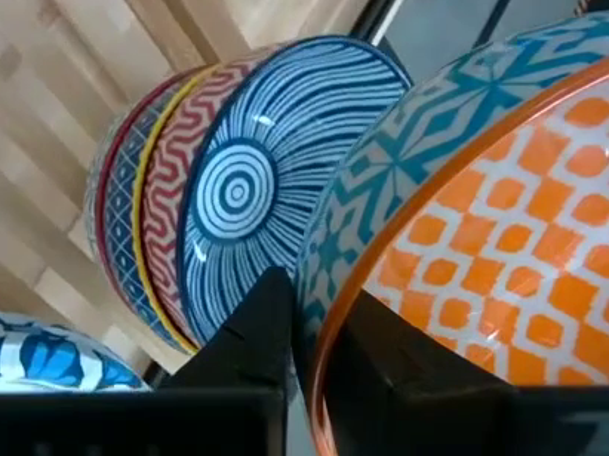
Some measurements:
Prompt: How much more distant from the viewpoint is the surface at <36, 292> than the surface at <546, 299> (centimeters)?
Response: Roughly 8.0 cm.

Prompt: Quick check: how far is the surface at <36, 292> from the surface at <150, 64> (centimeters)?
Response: Roughly 12.2 cm in a straight line.

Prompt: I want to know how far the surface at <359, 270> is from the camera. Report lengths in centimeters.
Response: The camera is 7.5 cm from the surface at <359, 270>.

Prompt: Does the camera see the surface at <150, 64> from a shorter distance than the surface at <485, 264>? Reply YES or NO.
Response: NO

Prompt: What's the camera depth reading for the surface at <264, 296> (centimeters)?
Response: Around 8.8 cm.

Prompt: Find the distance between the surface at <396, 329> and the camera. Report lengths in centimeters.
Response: It's roughly 7.8 cm from the lens.

